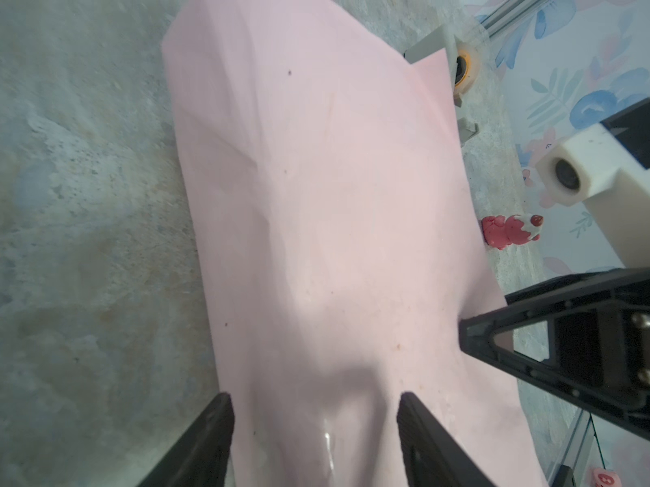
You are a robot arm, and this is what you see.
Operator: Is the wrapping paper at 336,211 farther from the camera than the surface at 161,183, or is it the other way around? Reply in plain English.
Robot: Between the wrapping paper at 336,211 and the surface at 161,183, the more distant from the lens is the surface at 161,183.
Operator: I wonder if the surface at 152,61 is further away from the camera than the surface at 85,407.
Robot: Yes
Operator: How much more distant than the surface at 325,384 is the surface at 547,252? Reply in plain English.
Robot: From the viewpoint, the surface at 547,252 is farther than the surface at 325,384 by approximately 48.1 cm.
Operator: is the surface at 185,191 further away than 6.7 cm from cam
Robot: Yes
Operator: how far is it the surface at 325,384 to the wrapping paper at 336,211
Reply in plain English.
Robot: The distance separating the surface at 325,384 and the wrapping paper at 336,211 is roughly 5.3 cm.
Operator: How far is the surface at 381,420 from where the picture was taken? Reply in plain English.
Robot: The camera is separated from the surface at 381,420 by 9.7 cm.
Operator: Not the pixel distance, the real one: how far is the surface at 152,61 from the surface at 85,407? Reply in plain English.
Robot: The 3D distance between the surface at 152,61 and the surface at 85,407 comes to 15.5 cm.
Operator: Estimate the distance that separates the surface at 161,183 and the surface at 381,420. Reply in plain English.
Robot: Taking depth into account, the surface at 161,183 and the surface at 381,420 are 13.9 cm apart.
